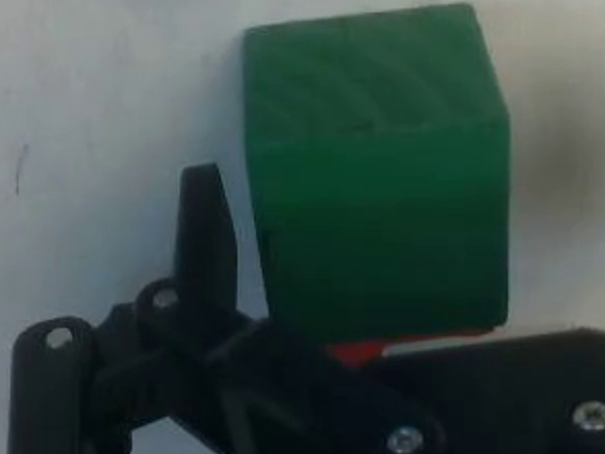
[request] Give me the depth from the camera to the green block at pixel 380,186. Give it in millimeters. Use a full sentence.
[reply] In camera coordinates, the green block at pixel 380,186 has a depth of 226 mm.
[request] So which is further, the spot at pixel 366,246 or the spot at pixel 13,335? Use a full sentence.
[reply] Measured from the camera, the farther of the spot at pixel 366,246 and the spot at pixel 13,335 is the spot at pixel 13,335.
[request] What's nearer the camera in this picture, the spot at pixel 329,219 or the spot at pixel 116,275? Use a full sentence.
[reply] For the spot at pixel 329,219 versus the spot at pixel 116,275, closer to the camera is the spot at pixel 329,219.
